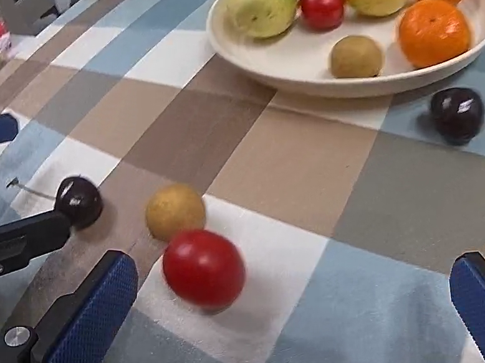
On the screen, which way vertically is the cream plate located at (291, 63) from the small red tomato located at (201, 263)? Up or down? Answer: Up.
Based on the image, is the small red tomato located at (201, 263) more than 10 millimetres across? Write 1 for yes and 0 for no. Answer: 1
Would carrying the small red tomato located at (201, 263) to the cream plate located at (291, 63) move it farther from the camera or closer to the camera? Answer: Farther.
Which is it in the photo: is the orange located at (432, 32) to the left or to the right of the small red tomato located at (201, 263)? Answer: Right.
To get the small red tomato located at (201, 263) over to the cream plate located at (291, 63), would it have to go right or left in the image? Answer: Right.
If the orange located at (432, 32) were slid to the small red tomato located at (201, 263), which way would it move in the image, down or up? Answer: Down.
